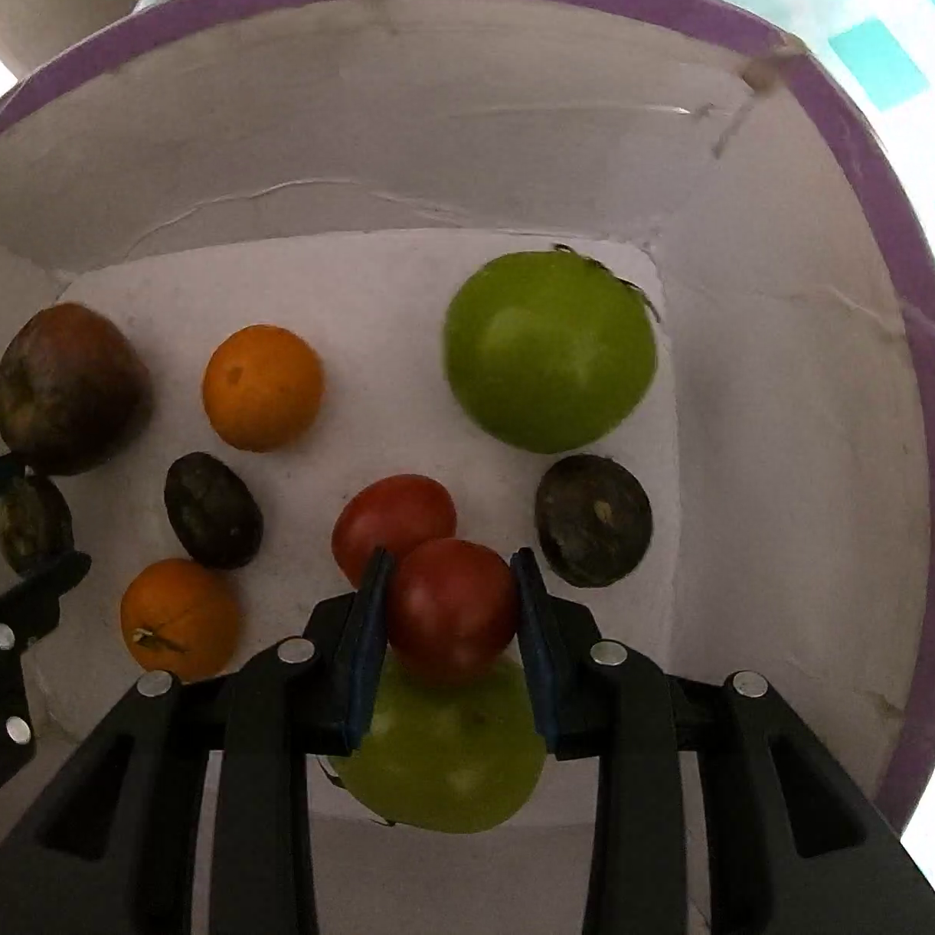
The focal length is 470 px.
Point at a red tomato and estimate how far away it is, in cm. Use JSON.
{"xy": [452, 610], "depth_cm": 9.6}
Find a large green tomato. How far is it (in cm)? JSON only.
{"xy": [547, 353], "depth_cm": 11.2}
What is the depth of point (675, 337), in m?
0.161
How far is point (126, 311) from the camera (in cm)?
17.3
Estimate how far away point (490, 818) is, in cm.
9.4
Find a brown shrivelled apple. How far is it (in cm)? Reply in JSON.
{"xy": [64, 388], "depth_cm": 11.5}
